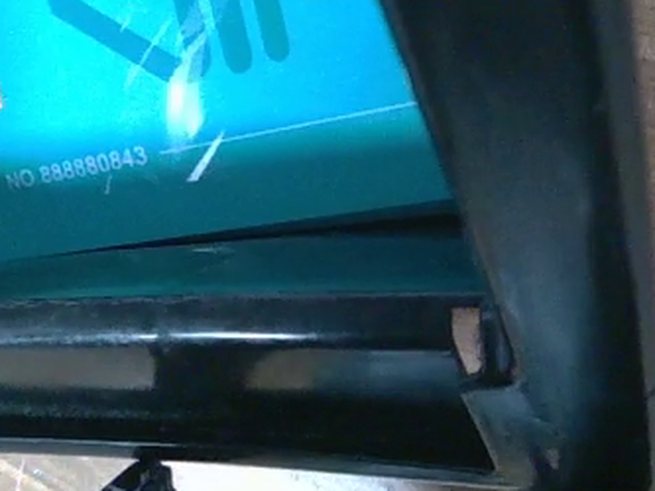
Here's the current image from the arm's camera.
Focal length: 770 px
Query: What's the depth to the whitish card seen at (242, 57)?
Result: 3.9 inches
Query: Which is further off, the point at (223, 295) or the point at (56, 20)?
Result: The point at (56, 20)
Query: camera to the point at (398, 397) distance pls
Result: 3.0 inches
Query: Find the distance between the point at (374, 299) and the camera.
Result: 2.7 inches
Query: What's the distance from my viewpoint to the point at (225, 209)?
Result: 4.1 inches
